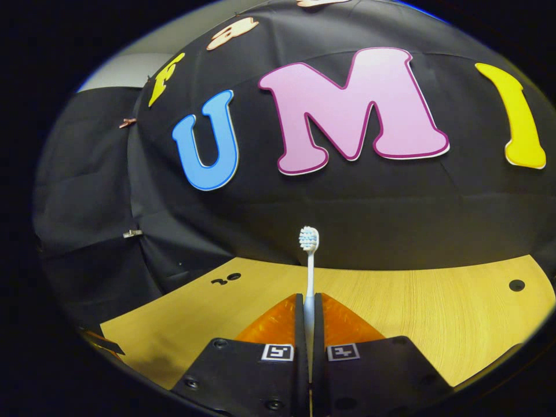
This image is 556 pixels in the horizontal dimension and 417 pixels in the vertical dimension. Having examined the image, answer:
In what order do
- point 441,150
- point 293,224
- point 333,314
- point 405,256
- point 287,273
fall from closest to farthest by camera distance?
1. point 333,314
2. point 441,150
3. point 405,256
4. point 293,224
5. point 287,273

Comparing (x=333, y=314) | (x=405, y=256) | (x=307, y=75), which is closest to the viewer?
(x=333, y=314)

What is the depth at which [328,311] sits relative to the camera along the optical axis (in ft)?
0.323

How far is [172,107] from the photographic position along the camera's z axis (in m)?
0.546

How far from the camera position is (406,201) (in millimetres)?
307

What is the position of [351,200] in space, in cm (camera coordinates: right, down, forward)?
(15.5, -2.1, 37.2)

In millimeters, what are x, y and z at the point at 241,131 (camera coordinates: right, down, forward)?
(-101, -228, 447)

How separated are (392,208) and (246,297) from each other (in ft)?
1.459

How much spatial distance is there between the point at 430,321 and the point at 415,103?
1.492ft

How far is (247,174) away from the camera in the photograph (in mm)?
495

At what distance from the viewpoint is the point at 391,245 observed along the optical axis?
359mm

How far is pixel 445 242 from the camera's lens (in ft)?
0.911

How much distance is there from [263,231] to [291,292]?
0.219m

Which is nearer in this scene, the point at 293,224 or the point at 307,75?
the point at 307,75

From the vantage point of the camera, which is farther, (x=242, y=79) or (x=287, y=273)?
(x=287, y=273)

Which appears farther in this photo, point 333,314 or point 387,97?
point 387,97

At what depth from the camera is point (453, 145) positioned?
20.7 cm

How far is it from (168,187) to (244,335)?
2.789 feet

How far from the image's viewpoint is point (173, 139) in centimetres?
60.3

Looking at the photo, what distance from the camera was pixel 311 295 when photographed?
123 mm

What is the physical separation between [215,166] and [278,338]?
0.546 meters

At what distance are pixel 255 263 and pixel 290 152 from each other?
47.6cm

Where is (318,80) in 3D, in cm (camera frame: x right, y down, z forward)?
(7.2, -30.8, 30.1)
